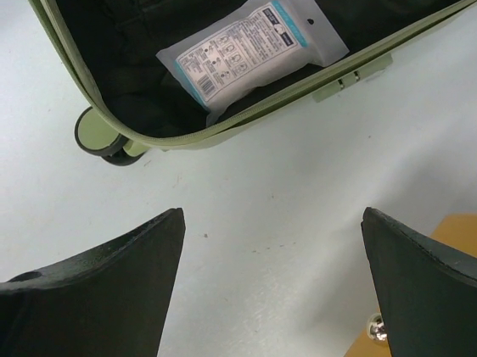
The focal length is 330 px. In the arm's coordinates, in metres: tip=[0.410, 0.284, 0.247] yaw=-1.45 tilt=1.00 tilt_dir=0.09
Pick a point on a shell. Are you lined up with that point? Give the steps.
Shell: pixel (255, 112)
Going straight down, the gripper lands at: (265, 214)
Error right in the picture ≈ -0.009 m
Error up in the picture ≈ 0.083 m
Picture right, in the arm's axes = (cos(yaw), sin(yaw)) = (cos(-1.45), sin(-1.45)) = (0.121, -0.993)
Picture up, in the arm's axes = (-sin(yaw), cos(yaw)) = (0.993, 0.121)
Move = error right · picture right + error up · picture up = -0.009 · (0.121, -0.993) + 0.083 · (0.993, 0.121) = (0.081, 0.019) m
Goal = tip + move = (0.410, 0.284) + (0.081, 0.019) = (0.491, 0.303) m
Length of the move = √(0.081² + 0.019²) = 0.083 m
Lined up (within 0.02 m)? 0.083 ≥ 0.02, so no
